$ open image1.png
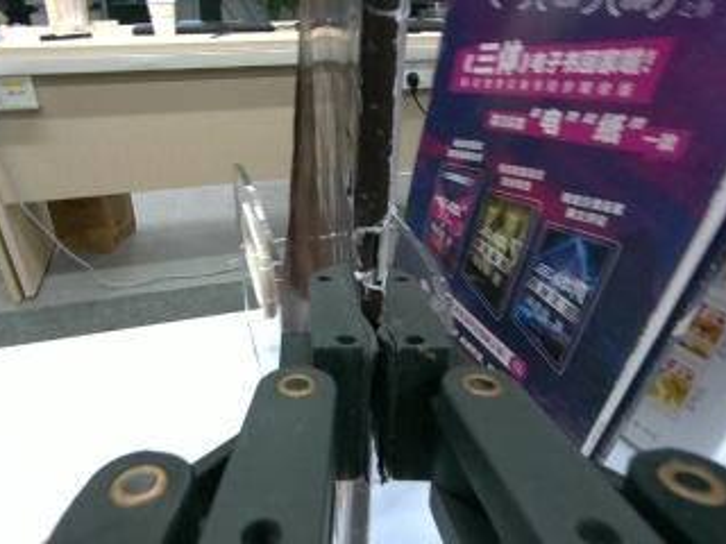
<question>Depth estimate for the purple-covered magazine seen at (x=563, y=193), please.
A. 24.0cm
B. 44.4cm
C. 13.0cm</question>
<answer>A</answer>
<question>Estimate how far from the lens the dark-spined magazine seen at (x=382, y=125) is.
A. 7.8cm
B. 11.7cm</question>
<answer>A</answer>
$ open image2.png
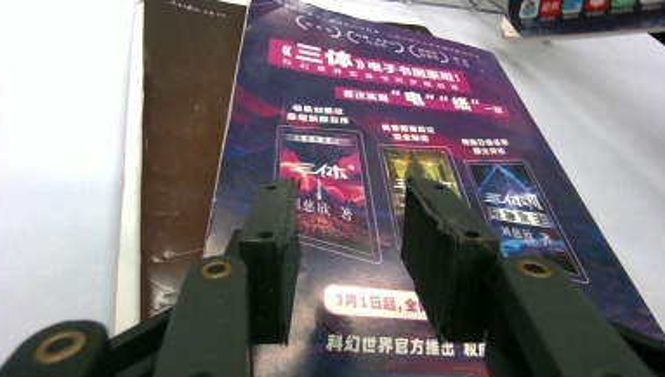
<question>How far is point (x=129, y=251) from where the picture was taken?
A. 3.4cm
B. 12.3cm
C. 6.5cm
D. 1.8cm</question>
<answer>B</answer>
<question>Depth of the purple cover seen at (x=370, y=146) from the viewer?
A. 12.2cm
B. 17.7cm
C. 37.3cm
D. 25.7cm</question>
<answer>B</answer>
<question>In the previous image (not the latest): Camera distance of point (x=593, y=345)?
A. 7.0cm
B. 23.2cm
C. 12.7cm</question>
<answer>B</answer>
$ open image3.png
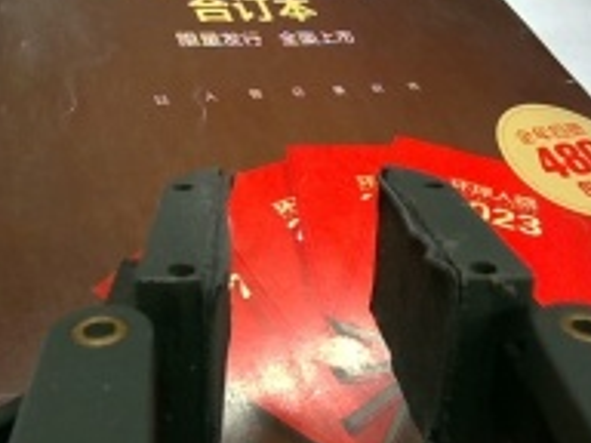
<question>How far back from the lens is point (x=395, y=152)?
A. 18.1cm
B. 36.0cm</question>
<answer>A</answer>
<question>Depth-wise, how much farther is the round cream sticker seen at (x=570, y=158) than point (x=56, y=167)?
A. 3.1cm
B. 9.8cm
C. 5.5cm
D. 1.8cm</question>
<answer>C</answer>
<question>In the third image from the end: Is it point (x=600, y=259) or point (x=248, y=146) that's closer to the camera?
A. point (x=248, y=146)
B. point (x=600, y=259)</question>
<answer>B</answer>
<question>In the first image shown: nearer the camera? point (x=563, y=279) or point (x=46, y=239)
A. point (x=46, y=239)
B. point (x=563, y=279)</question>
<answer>B</answer>
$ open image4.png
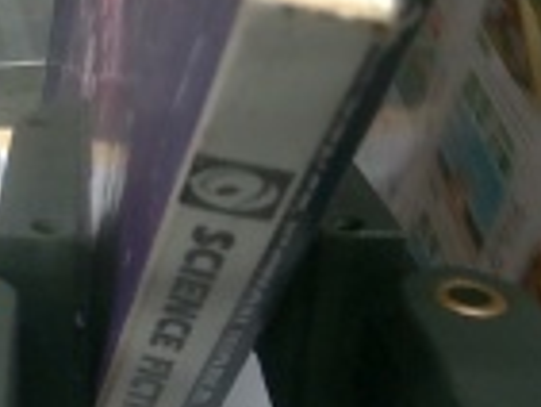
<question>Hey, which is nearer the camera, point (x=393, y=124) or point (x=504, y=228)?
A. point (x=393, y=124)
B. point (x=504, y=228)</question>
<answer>B</answer>
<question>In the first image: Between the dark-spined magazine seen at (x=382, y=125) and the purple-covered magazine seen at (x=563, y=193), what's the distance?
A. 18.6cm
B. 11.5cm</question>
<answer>A</answer>
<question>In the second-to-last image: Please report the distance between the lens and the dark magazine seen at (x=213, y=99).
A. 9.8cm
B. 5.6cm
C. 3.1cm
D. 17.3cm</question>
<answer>D</answer>
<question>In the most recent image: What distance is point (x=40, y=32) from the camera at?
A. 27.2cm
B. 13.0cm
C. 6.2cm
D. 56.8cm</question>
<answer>A</answer>
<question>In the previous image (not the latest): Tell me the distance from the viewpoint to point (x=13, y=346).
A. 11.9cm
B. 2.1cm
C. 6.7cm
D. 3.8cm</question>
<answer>A</answer>
